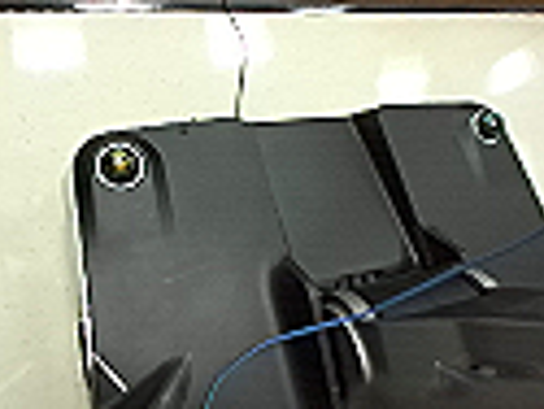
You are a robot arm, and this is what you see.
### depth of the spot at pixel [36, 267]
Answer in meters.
0.514 meters

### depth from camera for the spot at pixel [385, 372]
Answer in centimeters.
35.8 centimeters

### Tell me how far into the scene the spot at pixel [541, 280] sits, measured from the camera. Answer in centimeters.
58.1 centimeters

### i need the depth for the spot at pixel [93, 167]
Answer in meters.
0.427 meters

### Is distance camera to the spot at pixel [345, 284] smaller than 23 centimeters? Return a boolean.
False

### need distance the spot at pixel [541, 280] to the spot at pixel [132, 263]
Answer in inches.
21.9 inches

